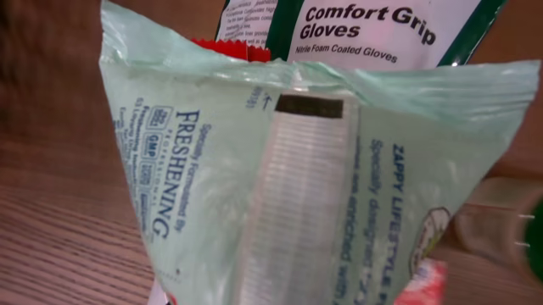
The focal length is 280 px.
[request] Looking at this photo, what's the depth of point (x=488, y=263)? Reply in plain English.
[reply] Point (x=488, y=263) is at a depth of 0.222 meters.
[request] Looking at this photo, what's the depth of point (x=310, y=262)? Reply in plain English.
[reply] Point (x=310, y=262) is at a depth of 0.064 meters.
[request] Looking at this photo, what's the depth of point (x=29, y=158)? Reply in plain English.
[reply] Point (x=29, y=158) is at a depth of 0.228 meters.
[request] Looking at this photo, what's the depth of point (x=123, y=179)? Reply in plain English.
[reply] Point (x=123, y=179) is at a depth of 0.227 meters.
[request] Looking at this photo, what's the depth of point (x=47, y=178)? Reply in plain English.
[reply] Point (x=47, y=178) is at a depth of 0.227 meters.
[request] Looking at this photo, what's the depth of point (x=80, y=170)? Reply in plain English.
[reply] Point (x=80, y=170) is at a depth of 0.227 meters.
